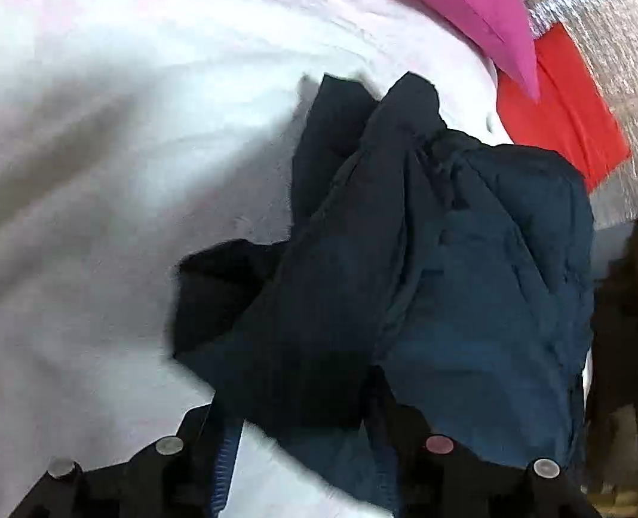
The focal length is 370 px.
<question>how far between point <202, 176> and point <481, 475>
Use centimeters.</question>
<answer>17.2 cm</answer>
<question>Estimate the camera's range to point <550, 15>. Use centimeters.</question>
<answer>63.6 cm</answer>
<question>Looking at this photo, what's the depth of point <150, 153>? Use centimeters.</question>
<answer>16.2 cm</answer>
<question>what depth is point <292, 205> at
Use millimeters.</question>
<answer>208 mm</answer>
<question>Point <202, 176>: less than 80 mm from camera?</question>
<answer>no</answer>
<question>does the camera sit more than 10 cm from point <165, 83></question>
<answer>yes</answer>
